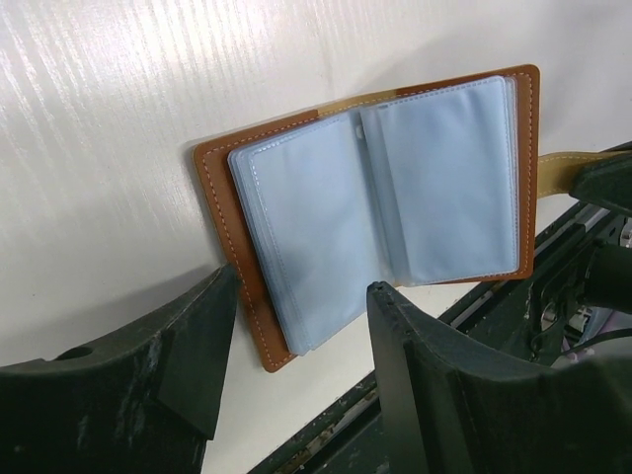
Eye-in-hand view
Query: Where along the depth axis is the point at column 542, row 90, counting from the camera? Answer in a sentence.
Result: Looking through the camera, the point at column 542, row 90 is about 27.7 centimetres away.
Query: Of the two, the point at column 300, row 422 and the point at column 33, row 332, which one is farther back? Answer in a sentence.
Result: Of the point at column 300, row 422 and the point at column 33, row 332, the camera is farther from the point at column 300, row 422.
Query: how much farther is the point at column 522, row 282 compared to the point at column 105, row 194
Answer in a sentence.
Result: The additional distance from the camera to the point at column 522, row 282, beyond the point at column 105, row 194, is 19.7 centimetres.
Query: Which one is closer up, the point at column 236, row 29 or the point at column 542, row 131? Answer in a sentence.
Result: When the point at column 236, row 29 and the point at column 542, row 131 are compared by distance to the camera, the closer is the point at column 236, row 29.
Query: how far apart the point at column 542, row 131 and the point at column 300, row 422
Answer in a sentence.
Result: The real-world distance between the point at column 542, row 131 and the point at column 300, row 422 is approximately 26.6 centimetres.
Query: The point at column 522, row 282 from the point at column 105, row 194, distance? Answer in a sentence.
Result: The point at column 105, row 194 lies at a distance from the point at column 522, row 282 of about 31.4 centimetres.
